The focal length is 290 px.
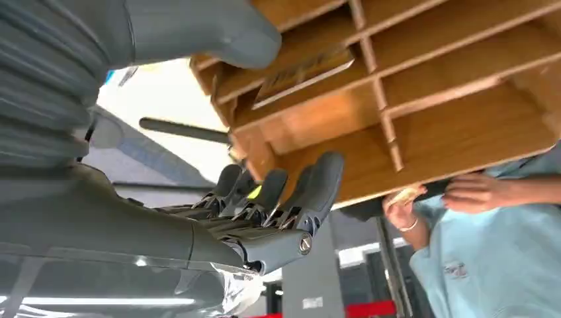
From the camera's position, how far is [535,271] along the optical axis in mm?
568

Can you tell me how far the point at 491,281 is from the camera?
617 millimetres

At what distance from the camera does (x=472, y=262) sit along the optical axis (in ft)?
2.166

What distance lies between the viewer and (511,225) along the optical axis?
624 mm

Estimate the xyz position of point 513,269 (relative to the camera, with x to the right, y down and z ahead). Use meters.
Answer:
(0.488, 0.228, 0.594)

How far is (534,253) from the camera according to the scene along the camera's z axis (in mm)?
578

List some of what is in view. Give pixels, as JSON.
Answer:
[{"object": "tan card", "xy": [300, 69]}]

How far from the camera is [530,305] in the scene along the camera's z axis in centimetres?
55.8

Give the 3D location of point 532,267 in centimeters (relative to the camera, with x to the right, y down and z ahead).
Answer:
(50.9, 21.6, 57.3)

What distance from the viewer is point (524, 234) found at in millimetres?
601

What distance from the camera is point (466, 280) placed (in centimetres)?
65.8
